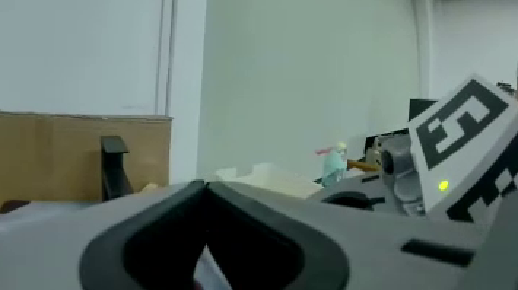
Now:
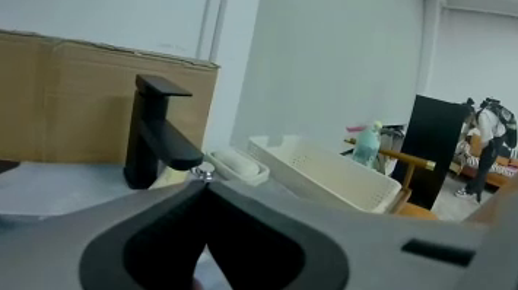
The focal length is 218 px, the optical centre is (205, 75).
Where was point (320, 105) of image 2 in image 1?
[305, 126]
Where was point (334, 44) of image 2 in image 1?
[310, 66]
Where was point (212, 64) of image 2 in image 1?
[166, 117]
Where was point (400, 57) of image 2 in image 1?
[394, 60]
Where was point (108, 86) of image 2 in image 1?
[87, 144]
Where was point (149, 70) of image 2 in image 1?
[113, 131]
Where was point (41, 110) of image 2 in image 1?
[42, 164]
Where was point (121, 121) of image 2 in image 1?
[99, 168]
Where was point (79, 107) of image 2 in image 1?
[68, 160]
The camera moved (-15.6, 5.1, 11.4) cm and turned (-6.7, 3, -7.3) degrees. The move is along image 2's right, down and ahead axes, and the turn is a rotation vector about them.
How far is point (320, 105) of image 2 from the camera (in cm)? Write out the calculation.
Same point in image 1: (305, 126)
Lens distortion: too large to triangulate
Depth ~ 113.1 cm
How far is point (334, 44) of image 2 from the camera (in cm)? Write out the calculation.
Same point in image 1: (310, 66)
Lens distortion: too large to triangulate
Depth ~ 110.1 cm
